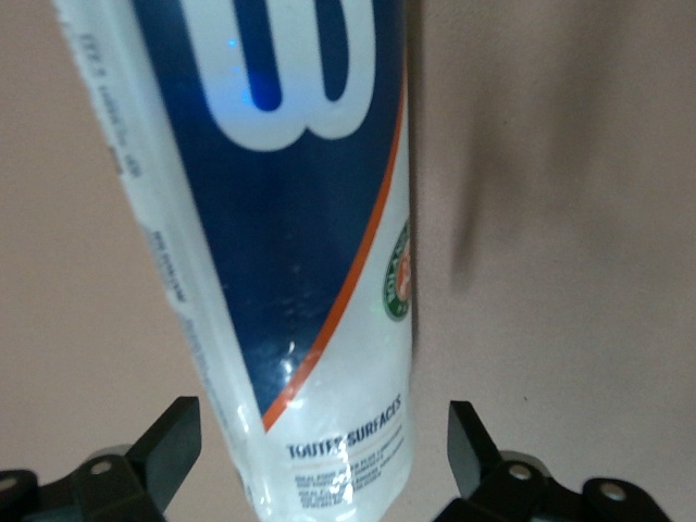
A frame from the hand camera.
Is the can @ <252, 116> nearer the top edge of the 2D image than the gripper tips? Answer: yes
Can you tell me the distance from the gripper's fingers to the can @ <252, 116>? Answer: ~5.0 inches
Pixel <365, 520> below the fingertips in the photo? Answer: yes
